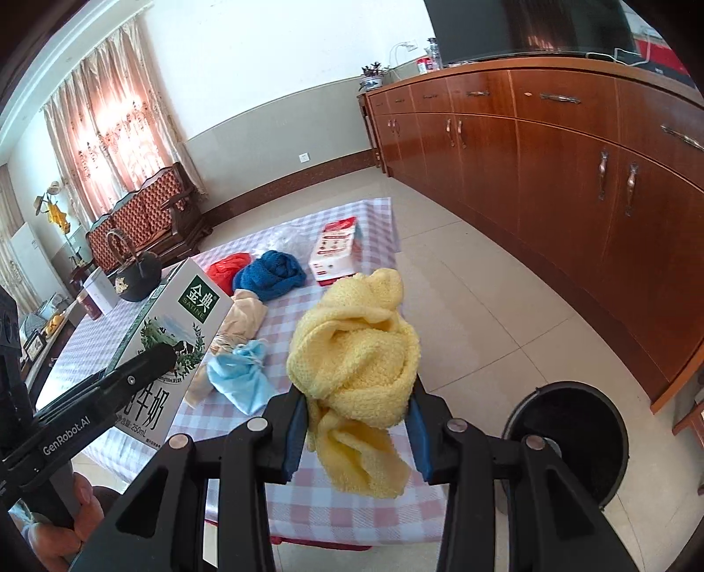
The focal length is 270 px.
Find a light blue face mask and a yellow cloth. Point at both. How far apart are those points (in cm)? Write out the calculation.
Light blue face mask: pixel (236, 374), depth ≈ 21.1 cm
Yellow cloth: pixel (353, 352), depth ≈ 9.1 cm
Difference across the image ≈ 11.1 cm
Depth difference = 21.1 - 9.1 = 12.0 cm
Total distance = √(difference across the image² + depth difference²) = √(11.1² + 12.0²) = 16.3 cm
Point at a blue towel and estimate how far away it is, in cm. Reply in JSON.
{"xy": [277, 273], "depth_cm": 33.4}
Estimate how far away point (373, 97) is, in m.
1.594
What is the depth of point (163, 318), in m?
0.142
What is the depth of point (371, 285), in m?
0.131
